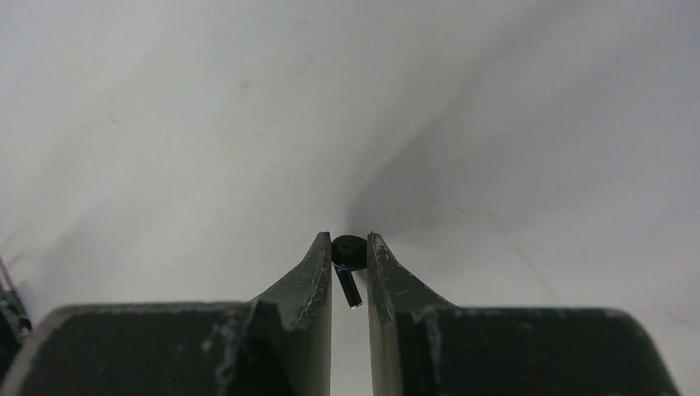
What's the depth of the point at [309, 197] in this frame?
about 16.6 cm
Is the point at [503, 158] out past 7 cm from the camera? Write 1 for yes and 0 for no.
1
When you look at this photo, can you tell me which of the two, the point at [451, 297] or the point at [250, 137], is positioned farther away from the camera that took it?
the point at [250, 137]
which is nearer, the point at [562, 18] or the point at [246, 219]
the point at [562, 18]
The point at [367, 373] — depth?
about 16.1 cm
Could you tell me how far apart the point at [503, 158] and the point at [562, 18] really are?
about 5.3 cm
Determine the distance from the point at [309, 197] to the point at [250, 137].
about 4.3 cm
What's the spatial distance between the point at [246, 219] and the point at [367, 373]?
about 9.4 cm
